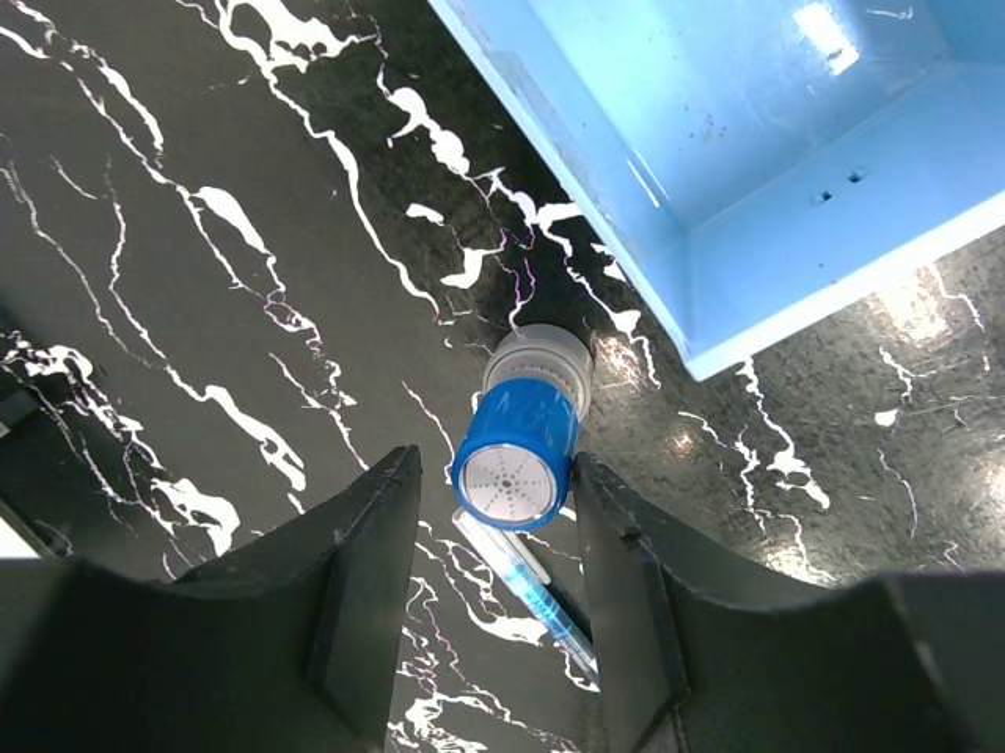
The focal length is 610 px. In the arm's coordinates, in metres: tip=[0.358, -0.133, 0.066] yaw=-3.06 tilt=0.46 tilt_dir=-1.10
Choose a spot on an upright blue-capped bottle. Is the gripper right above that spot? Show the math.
Upright blue-capped bottle: pixel (514, 454)
Spot straight below the gripper: (496, 461)
Gap right in the picture ≈ 0.006 m
Gap up in the picture ≈ 0.009 m
Picture right, in the arm's axes = (cos(yaw), sin(yaw)) = (cos(-3.06), sin(-3.06)) = (-0.997, -0.082)
Picture up, in the arm's axes = (-sin(yaw), cos(yaw)) = (0.082, -0.997)
Move = gap right × picture right + gap up × picture up = 0.006 × (-0.997, -0.082) + 0.009 × (0.082, -0.997) = (-0.005, -0.009) m
Goal = tip + move = (0.358, -0.133) + (-0.005, -0.009) = (0.353, -0.142) m
Length of the move = √((-0.005)² + (-0.009)²) = 0.010 m
Lined up (within 0.02 m)? 0.010 < 0.02, so yes
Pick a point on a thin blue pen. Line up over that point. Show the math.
Thin blue pen: pixel (551, 611)
Spot straight below the gripper: (496, 461)
Gap right in the picture ≈ 0.012 m
Gap up in the picture ≈ -0.096 m
Picture right, in the arm's axes = (cos(yaw), sin(yaw)) = (cos(-3.06), sin(-3.06)) = (-0.997, -0.082)
Picture up, in the arm's axes = (-sin(yaw), cos(yaw)) = (0.082, -0.997)
Move = gap right × picture right + gap up × picture up = 0.012 × (-0.997, -0.082) + (-0.096) × (0.082, -0.997) = (-0.020, 0.095) m
Goal = tip + move = (0.358, -0.133) + (-0.020, 0.095) = (0.338, -0.038) m
Length of the move = √((-0.020)² + 0.095²) = 0.097 m
Lined up before the move (within 0.02 m)? 0.097 ≥ 0.02, so no
